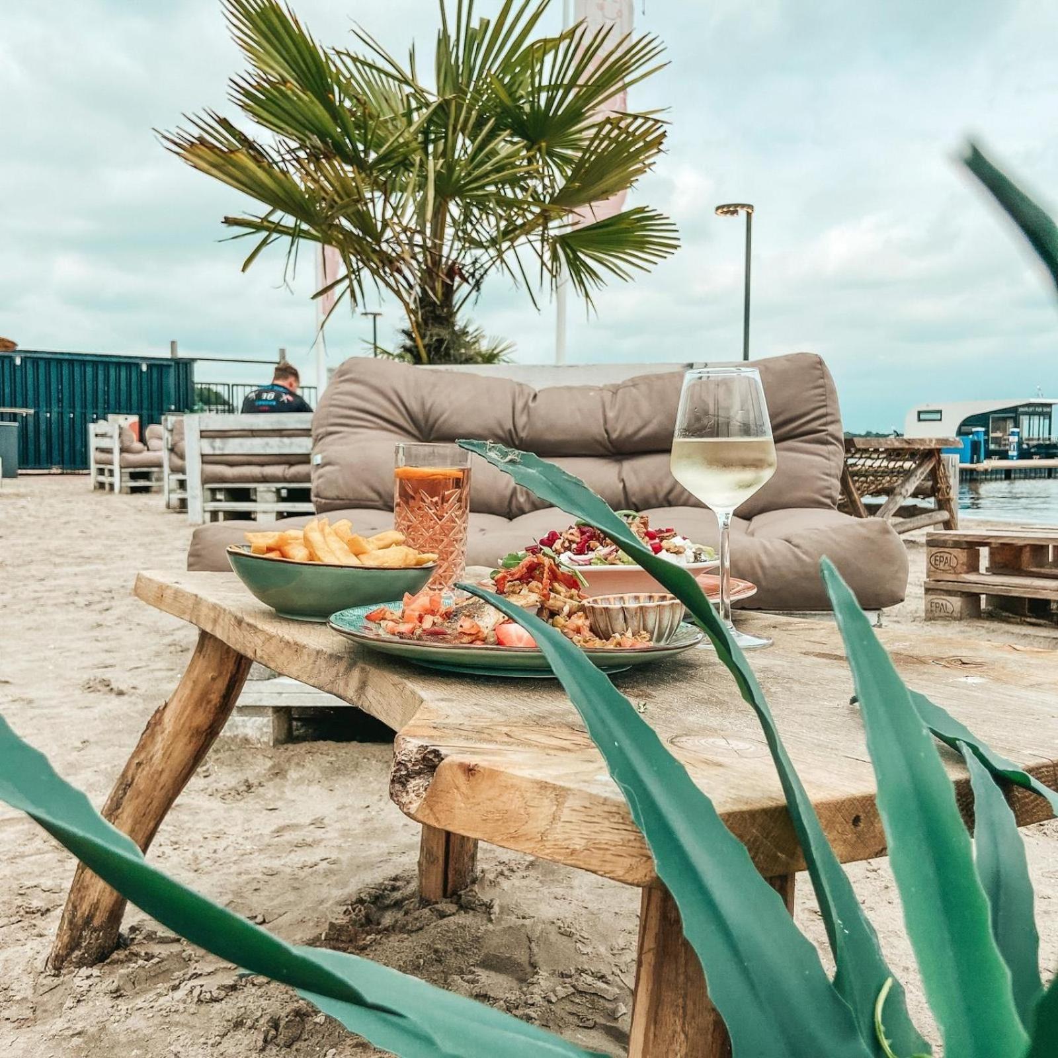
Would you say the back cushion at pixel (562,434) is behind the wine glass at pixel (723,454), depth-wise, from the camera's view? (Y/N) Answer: Y
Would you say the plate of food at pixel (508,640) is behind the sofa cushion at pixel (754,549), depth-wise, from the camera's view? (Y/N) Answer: N
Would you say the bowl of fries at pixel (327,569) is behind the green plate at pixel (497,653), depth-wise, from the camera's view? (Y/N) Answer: Y
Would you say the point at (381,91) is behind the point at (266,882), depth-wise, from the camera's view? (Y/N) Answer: Y
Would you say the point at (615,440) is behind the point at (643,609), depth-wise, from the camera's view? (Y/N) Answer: Y
